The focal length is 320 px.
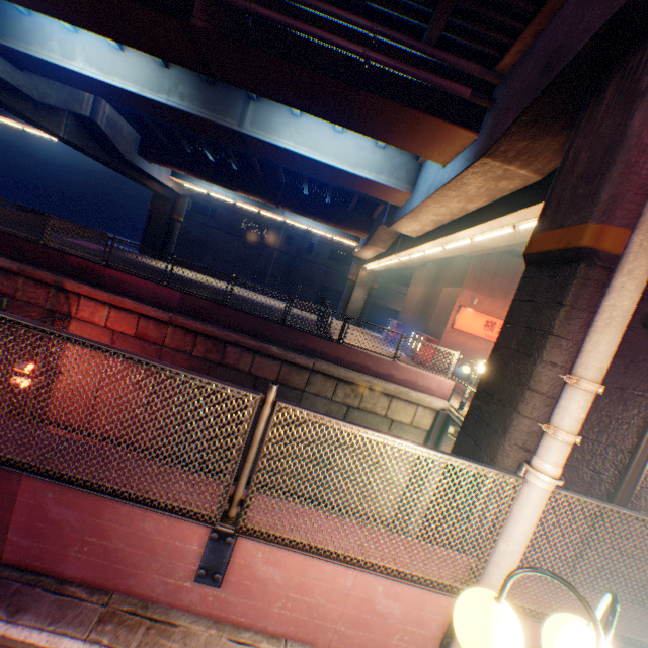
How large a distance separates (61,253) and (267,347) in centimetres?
899

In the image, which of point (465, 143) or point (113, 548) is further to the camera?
point (465, 143)

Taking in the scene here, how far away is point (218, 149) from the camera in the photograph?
21.6 metres

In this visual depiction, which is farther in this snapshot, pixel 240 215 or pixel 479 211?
pixel 240 215

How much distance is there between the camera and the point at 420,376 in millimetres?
13852

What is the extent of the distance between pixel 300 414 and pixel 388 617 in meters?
2.19

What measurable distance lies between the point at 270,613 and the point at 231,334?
1085cm

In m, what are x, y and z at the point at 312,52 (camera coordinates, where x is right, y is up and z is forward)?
(-0.27, 6.31, 7.52)

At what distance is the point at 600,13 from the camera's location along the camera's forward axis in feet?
14.7

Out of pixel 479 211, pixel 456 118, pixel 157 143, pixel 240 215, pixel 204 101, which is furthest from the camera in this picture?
pixel 240 215

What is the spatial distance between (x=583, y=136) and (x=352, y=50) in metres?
5.19

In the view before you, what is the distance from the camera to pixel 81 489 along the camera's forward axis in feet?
8.33

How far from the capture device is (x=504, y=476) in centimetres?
265

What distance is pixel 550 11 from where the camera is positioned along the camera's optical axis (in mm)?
5879

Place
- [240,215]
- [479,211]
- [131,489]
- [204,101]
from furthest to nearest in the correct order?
[240,215]
[204,101]
[479,211]
[131,489]

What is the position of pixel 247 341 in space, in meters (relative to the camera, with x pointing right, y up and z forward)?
(-3.09, -0.72, 13.12)

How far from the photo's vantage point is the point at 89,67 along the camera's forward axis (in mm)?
12344

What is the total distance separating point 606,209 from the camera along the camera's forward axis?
162 inches

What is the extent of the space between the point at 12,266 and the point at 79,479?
47.9ft

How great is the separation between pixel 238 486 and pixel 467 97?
29.5 ft

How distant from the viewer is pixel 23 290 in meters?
12.8

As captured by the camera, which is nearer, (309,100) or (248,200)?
(309,100)

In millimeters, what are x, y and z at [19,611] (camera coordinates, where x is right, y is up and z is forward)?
(-2412, -2275, 2568)
